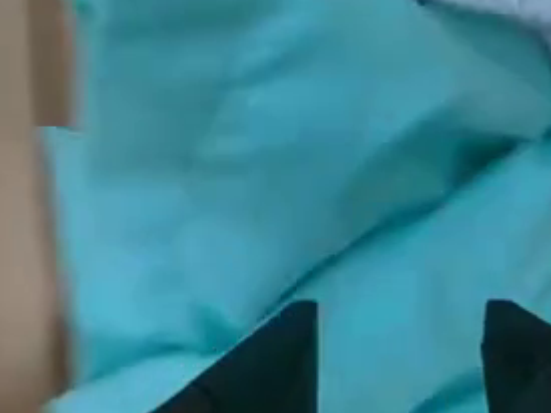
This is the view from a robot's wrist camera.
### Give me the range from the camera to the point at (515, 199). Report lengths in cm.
Around 16.1 centimeters

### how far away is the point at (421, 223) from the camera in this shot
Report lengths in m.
Around 0.160 meters

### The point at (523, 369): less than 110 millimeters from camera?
Yes

